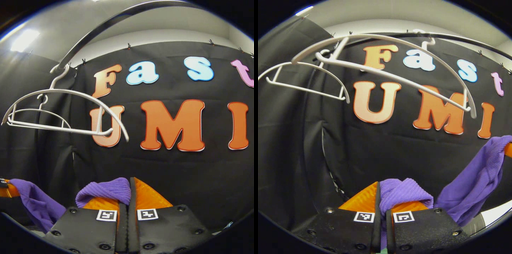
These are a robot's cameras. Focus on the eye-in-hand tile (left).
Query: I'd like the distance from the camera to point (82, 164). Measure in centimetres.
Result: Looks like 99.9 cm.
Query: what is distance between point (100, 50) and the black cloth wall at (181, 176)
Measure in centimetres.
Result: approx 200.1 cm
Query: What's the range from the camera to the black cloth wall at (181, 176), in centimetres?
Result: It's 59.7 cm away.
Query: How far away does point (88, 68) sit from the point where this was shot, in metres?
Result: About 1.184 m.
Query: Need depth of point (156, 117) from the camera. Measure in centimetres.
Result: 72.2 cm from the camera.
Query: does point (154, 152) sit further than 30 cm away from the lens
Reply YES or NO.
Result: YES
